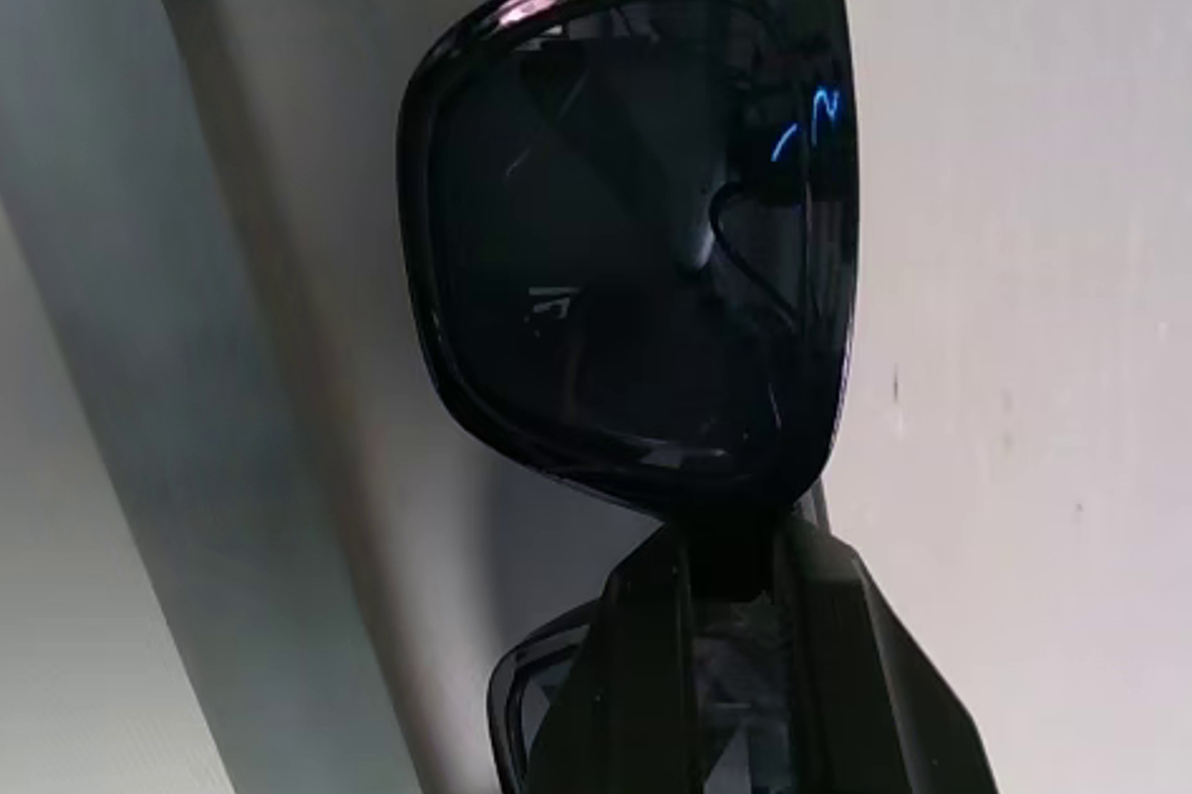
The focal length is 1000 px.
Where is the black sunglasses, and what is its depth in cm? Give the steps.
Location: (636, 230)
Endpoints: (401, 214), (858, 214)
Span in pixels = 858 − 401 = 457 px
True span ≈ 5.4 cm
Distance from the camera = focal length × true span ÷ span in pixels = 1000 × 5.4 ÷ 457 = 11.8 cm
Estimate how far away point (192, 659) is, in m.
0.14
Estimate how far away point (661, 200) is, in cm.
11.4
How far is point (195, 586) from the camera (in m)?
0.14
